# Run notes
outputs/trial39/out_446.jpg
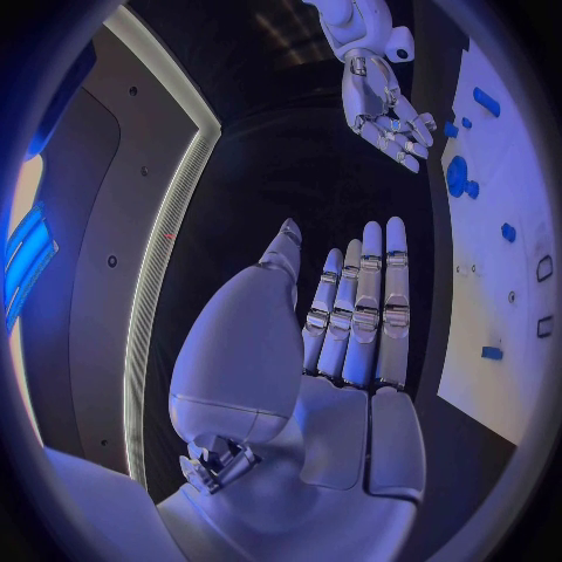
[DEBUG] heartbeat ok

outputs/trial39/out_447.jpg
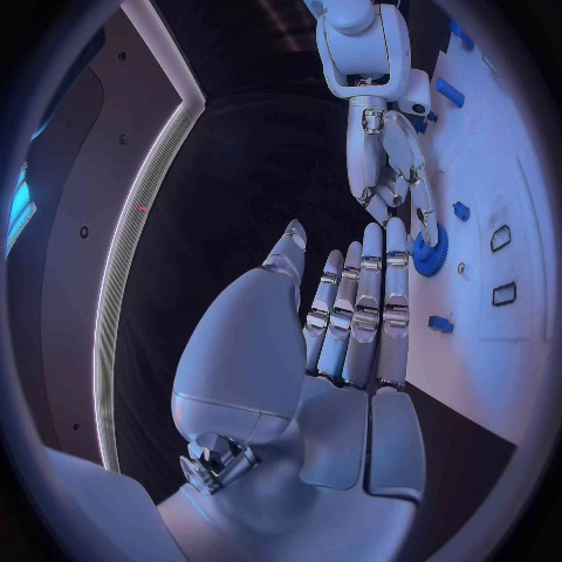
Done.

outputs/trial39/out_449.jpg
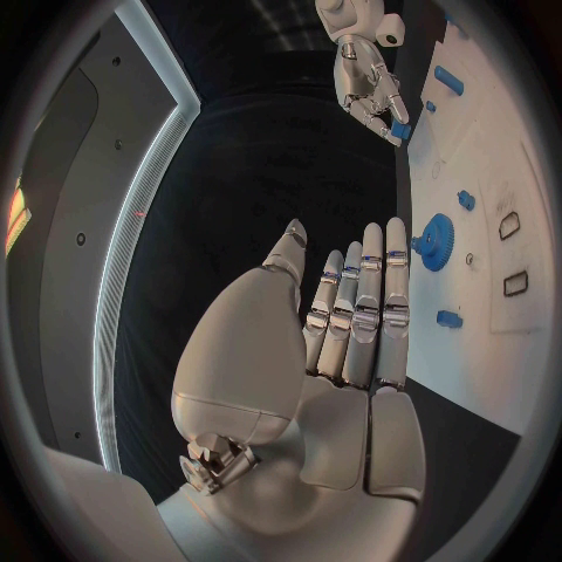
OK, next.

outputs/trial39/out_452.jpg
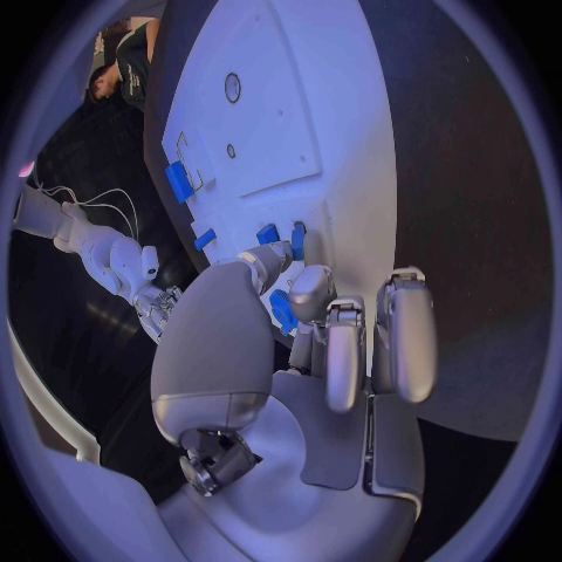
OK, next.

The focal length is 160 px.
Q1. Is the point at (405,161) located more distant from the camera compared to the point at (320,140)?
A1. no

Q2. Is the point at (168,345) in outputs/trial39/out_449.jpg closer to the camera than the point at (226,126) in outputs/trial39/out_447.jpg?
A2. yes

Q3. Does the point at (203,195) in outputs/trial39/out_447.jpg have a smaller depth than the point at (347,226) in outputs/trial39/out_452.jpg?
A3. no

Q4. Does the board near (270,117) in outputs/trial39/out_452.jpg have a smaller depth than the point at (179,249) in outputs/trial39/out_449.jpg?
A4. yes

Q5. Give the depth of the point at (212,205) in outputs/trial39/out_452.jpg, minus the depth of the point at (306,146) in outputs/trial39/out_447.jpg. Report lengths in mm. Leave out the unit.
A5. -516

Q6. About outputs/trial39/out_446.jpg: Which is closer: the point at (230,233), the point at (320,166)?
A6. point at (320,166)

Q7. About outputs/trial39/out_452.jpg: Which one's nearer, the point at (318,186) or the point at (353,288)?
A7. point at (318,186)

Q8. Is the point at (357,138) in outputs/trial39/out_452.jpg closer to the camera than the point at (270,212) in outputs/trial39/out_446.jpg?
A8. yes

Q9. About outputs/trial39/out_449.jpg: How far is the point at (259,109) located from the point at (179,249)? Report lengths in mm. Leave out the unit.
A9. 907

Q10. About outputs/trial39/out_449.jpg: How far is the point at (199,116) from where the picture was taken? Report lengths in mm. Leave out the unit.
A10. 988

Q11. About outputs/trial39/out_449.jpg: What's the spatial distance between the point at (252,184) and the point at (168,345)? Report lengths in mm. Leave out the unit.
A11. 858

